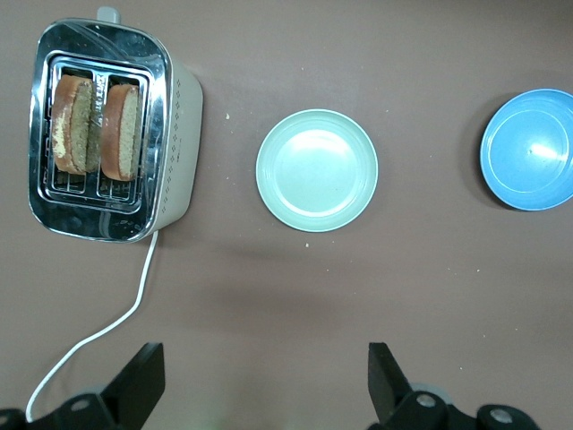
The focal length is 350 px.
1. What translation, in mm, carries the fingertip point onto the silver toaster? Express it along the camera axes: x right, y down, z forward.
-133, -171, 287
